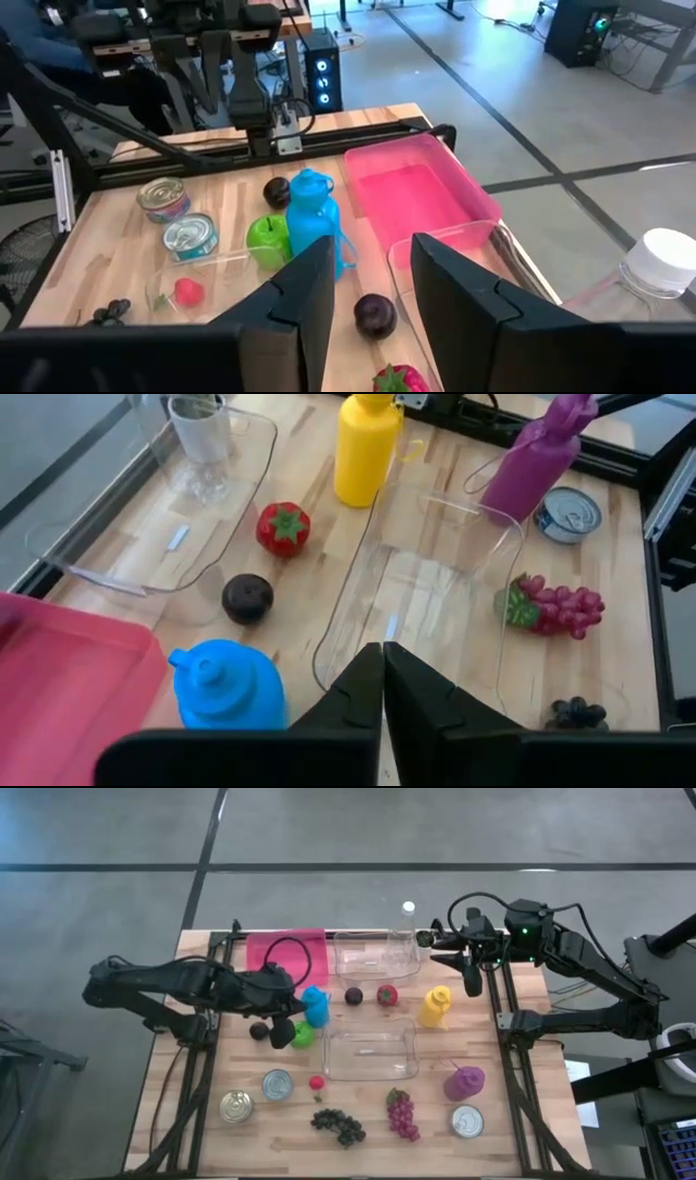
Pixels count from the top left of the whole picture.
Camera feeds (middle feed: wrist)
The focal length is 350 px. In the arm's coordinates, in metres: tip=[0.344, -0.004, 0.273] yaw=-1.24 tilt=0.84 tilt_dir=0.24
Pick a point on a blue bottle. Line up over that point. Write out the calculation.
Blue bottle: pixel (226, 682)
Where the gripper would land: (331, 743)
Error right in the picture: about -0.073 m
Error up in the picture: about 0.016 m
Picture right, in the arm's axes = (cos(yaw), sin(yaw)) = (cos(-1.24), sin(-1.24)) = (0.325, -0.946)
Picture up, in the arm's axes = (-sin(yaw), cos(yaw)) = (0.946, 0.325)
Move = error right * picture right + error up * picture up = -0.073 * (0.325, -0.946) + 0.016 * (0.946, 0.325) = (-0.009, 0.074) m
New position = tip + move = (0.344, -0.004) + (-0.009, 0.074) = (0.335, 0.070) m
Distance to move = sqrt((-0.009)^2 + 0.074^2) = 0.075 m
Lined up already (within 0.02 m)? 0.075 >= 0.02, so no
